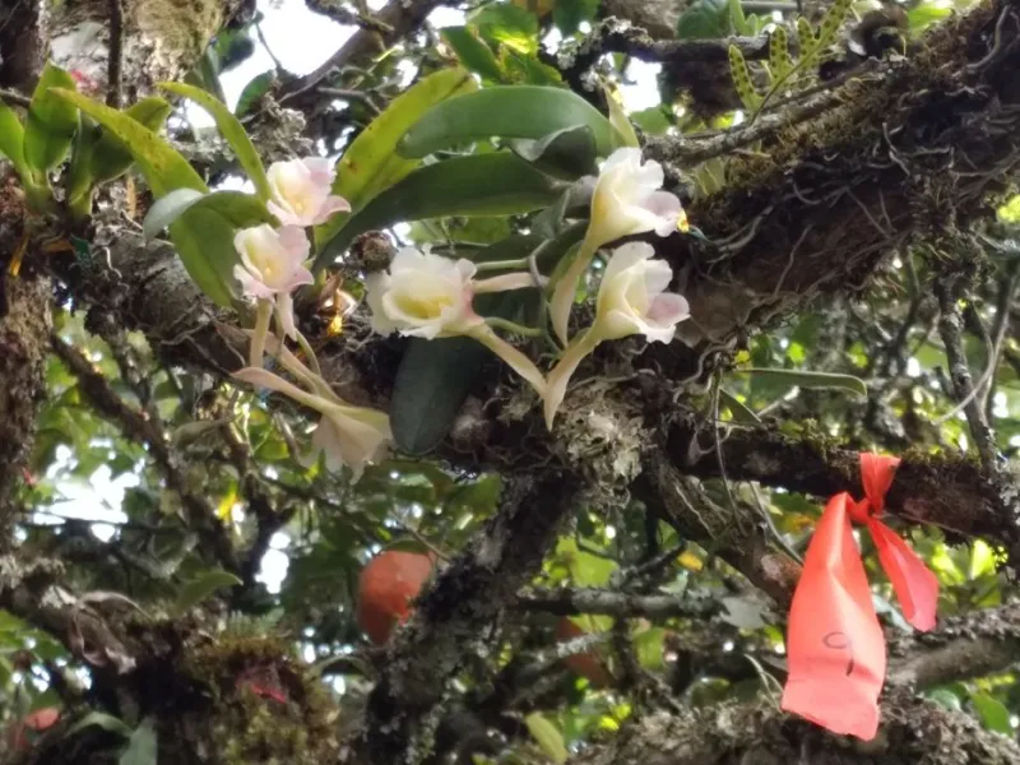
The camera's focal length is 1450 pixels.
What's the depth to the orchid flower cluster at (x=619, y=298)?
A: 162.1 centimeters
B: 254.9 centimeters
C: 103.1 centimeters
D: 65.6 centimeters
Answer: D
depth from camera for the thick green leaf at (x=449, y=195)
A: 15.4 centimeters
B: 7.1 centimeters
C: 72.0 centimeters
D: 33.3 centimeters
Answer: C
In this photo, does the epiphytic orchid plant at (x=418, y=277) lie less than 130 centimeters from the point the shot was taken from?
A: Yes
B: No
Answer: A
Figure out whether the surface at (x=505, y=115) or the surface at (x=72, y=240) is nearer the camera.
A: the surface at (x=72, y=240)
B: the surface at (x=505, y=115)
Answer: B
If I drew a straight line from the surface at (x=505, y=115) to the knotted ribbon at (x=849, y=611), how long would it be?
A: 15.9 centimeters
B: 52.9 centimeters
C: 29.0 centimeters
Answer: C
